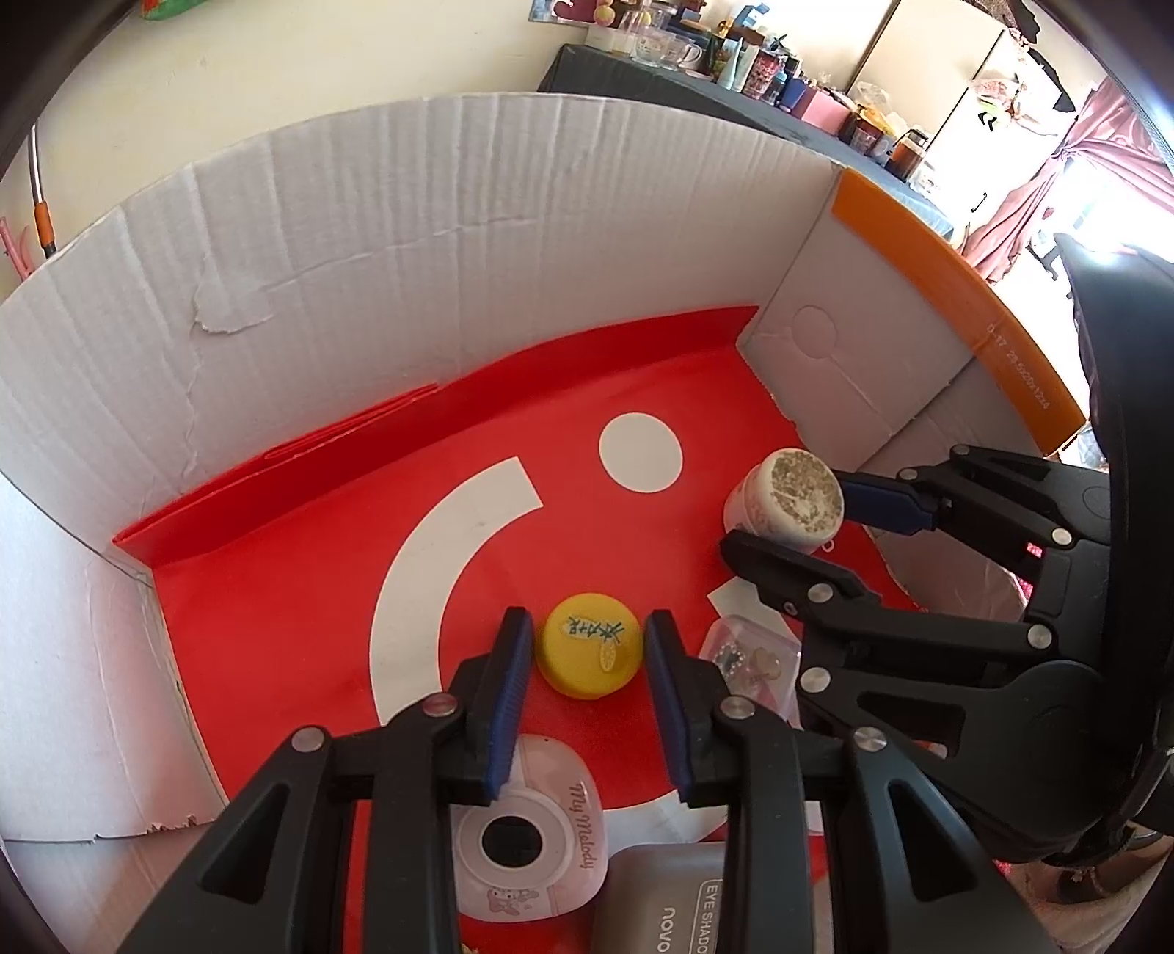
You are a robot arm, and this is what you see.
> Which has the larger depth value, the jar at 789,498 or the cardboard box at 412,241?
The jar.
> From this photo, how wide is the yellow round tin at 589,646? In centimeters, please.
3.0 centimeters.
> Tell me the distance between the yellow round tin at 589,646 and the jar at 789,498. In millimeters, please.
77 millimeters.
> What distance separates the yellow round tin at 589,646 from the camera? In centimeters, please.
11.7 centimeters.
